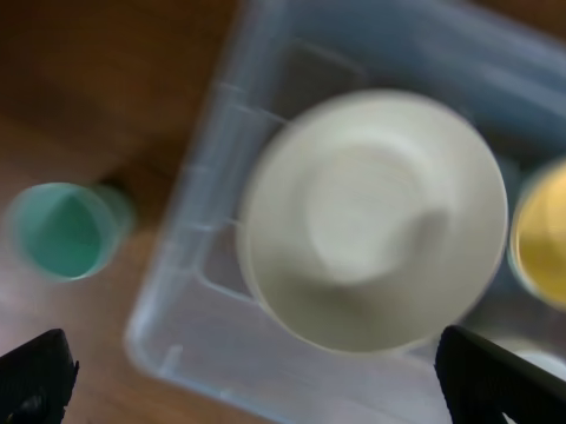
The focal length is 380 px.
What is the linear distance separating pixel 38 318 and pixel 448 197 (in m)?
0.41

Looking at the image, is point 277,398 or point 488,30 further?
point 277,398

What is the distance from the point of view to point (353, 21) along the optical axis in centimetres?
33.6

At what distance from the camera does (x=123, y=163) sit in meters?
0.35

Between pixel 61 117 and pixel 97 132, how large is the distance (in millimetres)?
36

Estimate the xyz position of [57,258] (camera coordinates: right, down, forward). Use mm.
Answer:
(-182, 38, 297)

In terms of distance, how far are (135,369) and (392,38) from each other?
408 mm

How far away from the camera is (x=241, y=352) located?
390mm

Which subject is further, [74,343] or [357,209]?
[74,343]

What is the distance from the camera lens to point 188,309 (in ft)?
1.25

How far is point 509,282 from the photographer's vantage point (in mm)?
381

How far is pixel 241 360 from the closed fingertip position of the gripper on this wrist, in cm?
32.2

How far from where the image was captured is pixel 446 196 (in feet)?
1.08

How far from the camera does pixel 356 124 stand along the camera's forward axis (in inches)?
11.68

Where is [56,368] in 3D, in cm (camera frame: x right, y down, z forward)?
(-5.2, 3.6, 8.4)

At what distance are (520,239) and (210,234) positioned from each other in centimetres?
27.8

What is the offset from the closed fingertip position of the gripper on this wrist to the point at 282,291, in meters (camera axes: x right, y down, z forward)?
(0.006, 0.032, 0.224)

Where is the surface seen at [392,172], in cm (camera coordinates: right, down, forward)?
(9.2, -3.4, 33.2)

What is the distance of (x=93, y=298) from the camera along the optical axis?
14.83 inches

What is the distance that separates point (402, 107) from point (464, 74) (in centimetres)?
11.2

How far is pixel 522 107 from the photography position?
351mm

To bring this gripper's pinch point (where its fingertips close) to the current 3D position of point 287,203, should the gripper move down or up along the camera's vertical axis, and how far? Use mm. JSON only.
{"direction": "up", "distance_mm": 41}

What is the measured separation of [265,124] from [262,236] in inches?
4.25

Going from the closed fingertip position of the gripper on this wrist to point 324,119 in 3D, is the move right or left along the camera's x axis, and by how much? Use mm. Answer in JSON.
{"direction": "right", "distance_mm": 37}
